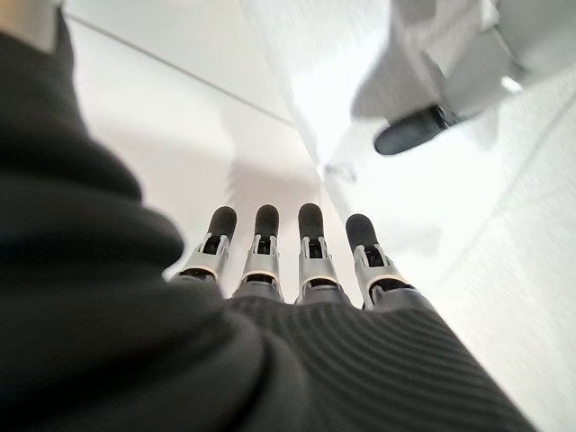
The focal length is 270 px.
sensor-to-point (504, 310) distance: 46.7 centimetres.
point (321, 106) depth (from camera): 50.8 centimetres.
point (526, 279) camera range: 44.9 centimetres.
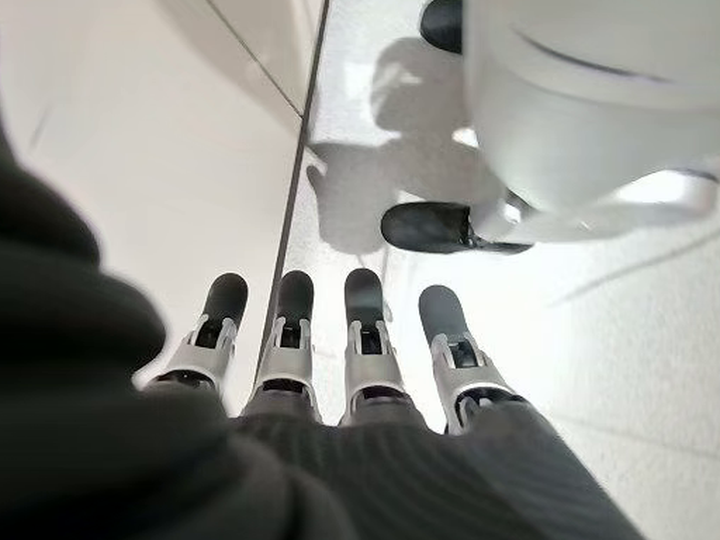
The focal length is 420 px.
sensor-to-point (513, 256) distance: 54.0 centimetres.
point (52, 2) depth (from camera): 17.1 centimetres.
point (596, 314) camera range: 53.3 centimetres.
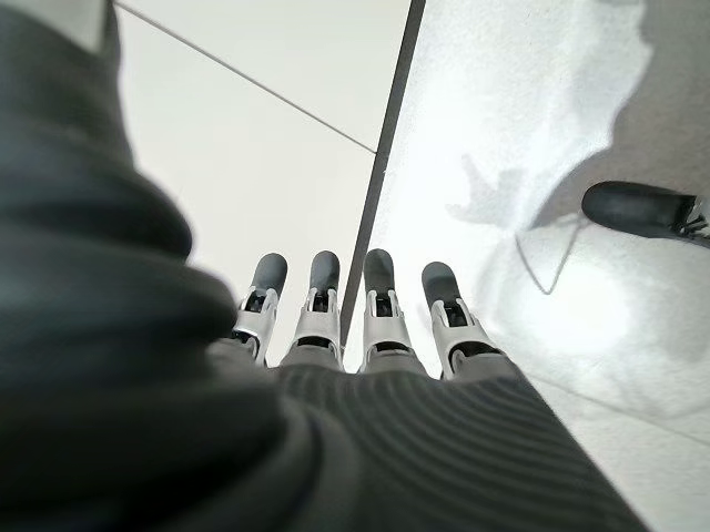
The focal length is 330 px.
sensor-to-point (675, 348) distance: 41.3 centimetres.
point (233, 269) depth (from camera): 35.4 centimetres.
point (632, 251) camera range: 43.5 centimetres.
